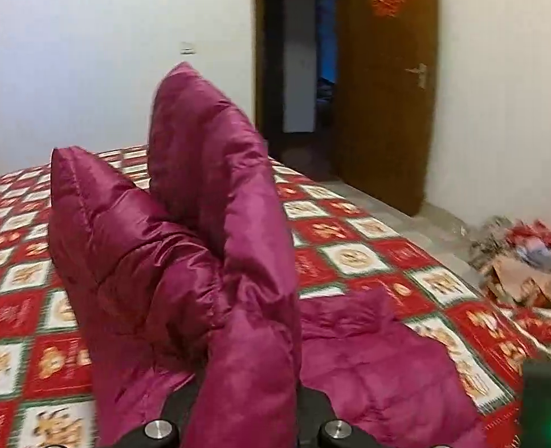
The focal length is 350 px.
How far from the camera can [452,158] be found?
1989 millimetres

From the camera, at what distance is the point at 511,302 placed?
1.221 m

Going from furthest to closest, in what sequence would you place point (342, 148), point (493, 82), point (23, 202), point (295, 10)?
point (295, 10) > point (342, 148) > point (493, 82) > point (23, 202)

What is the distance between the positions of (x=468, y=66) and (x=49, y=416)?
7.469 feet

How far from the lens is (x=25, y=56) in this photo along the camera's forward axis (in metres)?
1.489

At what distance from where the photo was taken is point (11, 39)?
1.398 m

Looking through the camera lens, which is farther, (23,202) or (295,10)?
(295,10)

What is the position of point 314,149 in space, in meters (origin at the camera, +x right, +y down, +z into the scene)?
(0.451, -0.857, 3.988)

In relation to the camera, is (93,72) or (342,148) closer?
(93,72)

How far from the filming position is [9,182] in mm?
895

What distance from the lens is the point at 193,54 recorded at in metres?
1.992

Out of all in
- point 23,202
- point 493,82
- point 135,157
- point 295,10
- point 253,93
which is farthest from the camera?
point 295,10

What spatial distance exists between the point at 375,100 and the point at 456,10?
937 mm

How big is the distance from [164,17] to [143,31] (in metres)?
0.158

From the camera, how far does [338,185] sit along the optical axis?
2.819 m

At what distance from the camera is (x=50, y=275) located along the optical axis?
0.419 m

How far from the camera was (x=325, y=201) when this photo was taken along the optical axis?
69.5cm

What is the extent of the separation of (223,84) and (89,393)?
2191mm

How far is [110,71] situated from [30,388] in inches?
79.78

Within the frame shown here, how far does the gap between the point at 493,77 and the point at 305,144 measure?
2804 millimetres

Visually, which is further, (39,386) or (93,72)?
(93,72)

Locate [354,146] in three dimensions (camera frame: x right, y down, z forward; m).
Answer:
(0.629, -0.625, 2.722)

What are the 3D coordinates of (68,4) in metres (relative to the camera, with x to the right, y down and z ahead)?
(-1.147, -1.346, 1.496)
